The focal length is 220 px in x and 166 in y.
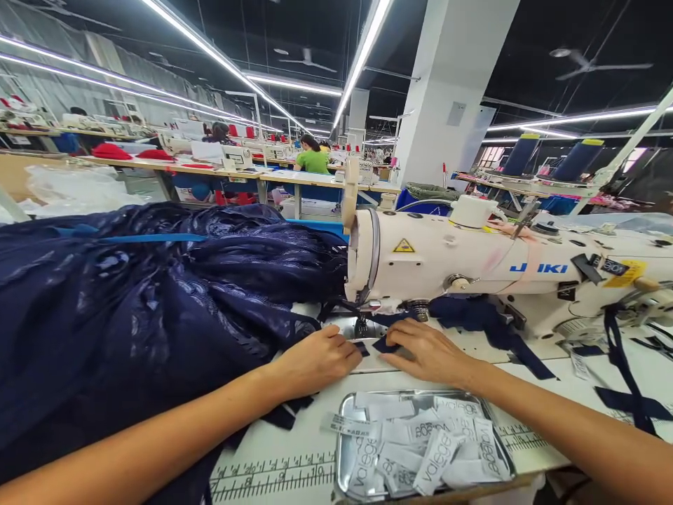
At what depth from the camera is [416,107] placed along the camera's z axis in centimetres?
210.3

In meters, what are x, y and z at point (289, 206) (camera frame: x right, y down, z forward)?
(-0.517, -0.690, 2.675)

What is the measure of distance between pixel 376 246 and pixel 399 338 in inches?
7.36

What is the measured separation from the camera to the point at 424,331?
0.904 ft

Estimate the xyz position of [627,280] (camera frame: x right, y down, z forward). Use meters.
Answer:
(0.346, 0.045, 0.209)

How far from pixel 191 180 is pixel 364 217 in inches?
88.04

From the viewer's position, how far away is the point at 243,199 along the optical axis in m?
3.099

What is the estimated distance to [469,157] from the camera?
244.3 centimetres

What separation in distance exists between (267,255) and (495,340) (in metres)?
0.402

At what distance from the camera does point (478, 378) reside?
0.217 metres

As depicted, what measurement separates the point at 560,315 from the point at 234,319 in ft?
1.384

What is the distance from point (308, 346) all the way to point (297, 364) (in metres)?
0.024

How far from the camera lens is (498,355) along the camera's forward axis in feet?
0.987

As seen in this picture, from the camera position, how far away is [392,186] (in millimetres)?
1976

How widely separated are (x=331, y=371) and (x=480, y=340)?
25.6cm

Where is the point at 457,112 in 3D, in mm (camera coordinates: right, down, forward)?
(1192, -1846, 2034)

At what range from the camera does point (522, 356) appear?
29.6 cm

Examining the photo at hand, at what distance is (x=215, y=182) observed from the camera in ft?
6.530
